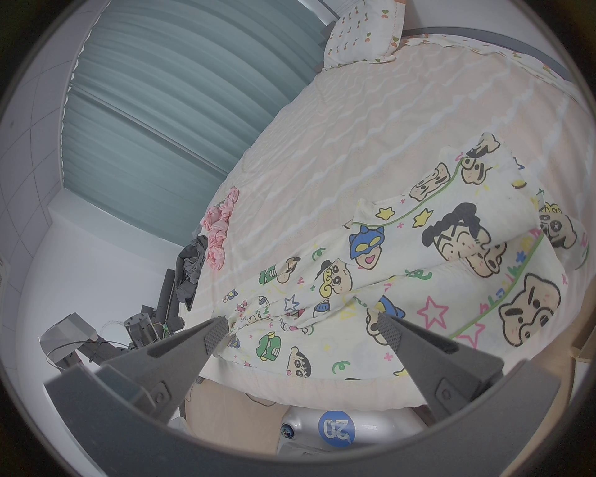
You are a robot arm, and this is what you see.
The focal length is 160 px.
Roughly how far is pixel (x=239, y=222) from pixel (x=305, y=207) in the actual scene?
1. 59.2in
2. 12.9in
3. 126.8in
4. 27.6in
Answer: 2
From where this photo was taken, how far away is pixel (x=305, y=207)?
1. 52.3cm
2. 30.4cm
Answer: 2
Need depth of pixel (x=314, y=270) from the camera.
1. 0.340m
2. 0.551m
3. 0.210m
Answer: 3
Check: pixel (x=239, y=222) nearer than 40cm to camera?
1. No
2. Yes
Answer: 1
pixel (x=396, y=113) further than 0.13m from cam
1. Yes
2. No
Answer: 1
